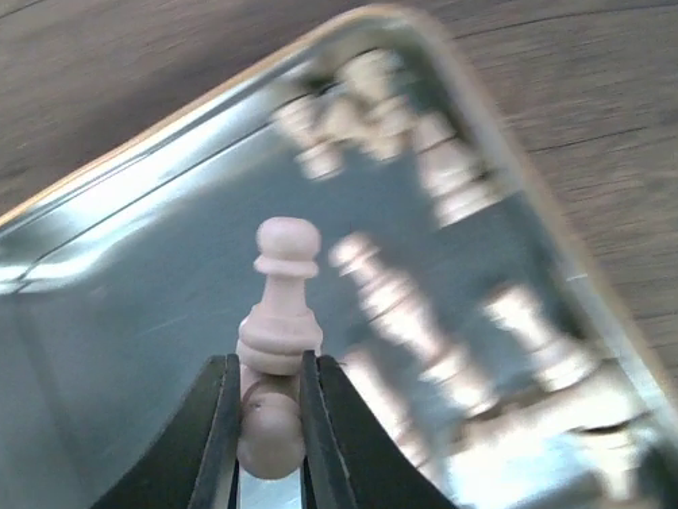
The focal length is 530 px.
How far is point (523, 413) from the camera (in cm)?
15.9
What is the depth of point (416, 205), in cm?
18.6
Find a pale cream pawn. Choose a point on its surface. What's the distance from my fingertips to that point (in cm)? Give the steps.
Where the fingertips would meet: pixel (269, 387), depth ≈ 9.5 cm
Pale cream pawn: pixel (280, 328), depth ≈ 9.3 cm
Ahead = object depth − fingertip depth = 9.3 − 9.5 = -0.2 cm
Right of the fingertips ≈ 0.2 cm
Down from the fingertips ≈ -1.1 cm
Total distance = √(ahead² + right² + down²) = √((-0.2)² + 0.2² + (-1.1)²) = 1.1 cm
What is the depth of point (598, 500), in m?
0.160
